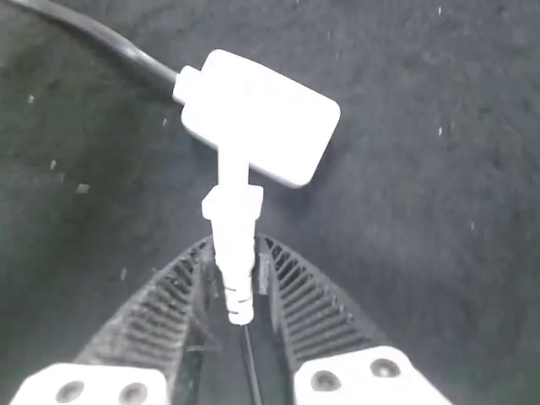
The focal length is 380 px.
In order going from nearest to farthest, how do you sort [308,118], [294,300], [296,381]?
[296,381] < [294,300] < [308,118]

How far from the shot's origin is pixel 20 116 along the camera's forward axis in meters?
0.14

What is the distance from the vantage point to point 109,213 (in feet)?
0.47

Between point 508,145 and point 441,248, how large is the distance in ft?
0.15

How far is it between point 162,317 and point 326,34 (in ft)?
0.38

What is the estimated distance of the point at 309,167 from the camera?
124 millimetres

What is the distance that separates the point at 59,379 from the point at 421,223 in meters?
0.12

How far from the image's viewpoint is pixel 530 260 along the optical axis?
0.472ft

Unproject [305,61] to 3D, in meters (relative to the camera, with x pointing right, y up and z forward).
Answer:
(0.015, 0.051, 0.145)

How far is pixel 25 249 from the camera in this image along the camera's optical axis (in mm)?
144

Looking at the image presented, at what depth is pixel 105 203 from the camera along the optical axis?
0.14 metres

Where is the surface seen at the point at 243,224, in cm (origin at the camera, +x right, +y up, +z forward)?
(-0.7, -0.9, 11.8)

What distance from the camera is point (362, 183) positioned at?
144 millimetres

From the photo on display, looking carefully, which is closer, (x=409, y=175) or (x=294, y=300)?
(x=294, y=300)

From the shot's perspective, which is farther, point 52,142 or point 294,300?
point 52,142

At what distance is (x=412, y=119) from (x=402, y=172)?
0.067ft

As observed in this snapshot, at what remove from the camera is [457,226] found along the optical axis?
0.472ft

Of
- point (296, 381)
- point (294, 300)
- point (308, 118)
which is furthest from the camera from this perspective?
point (308, 118)

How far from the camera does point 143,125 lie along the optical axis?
0.14 meters

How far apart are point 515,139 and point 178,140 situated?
0.415 feet

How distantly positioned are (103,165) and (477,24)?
151 mm

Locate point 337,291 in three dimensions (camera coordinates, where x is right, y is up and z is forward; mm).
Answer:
(19, -25, 100)
